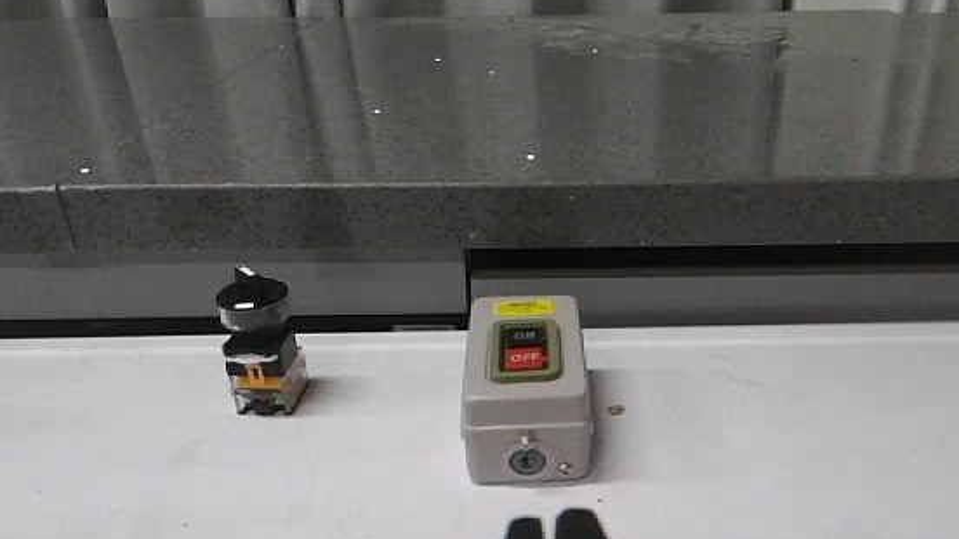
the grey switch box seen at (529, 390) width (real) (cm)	5.6
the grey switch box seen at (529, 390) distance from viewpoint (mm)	375
